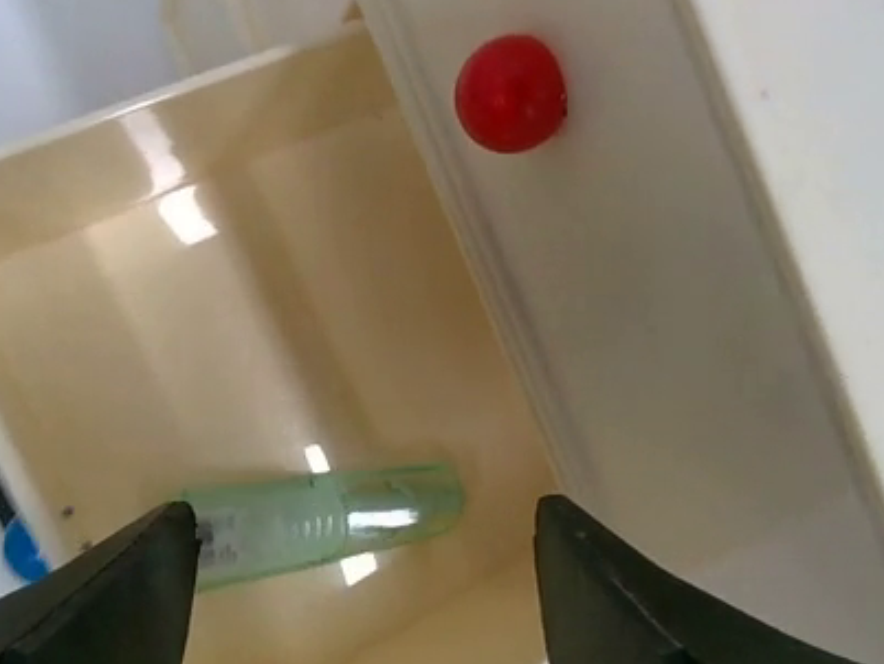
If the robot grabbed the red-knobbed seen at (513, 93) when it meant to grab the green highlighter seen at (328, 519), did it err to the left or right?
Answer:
Right.
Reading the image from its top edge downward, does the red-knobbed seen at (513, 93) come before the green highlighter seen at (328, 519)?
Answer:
Yes.
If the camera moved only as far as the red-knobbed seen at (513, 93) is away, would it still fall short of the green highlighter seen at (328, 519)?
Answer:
Yes.
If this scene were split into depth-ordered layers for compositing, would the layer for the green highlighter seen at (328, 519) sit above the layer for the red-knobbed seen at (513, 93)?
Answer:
No.
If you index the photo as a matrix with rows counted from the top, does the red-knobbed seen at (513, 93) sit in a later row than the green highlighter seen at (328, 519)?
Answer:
No.
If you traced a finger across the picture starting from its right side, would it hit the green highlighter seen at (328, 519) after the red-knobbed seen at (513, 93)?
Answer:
Yes.
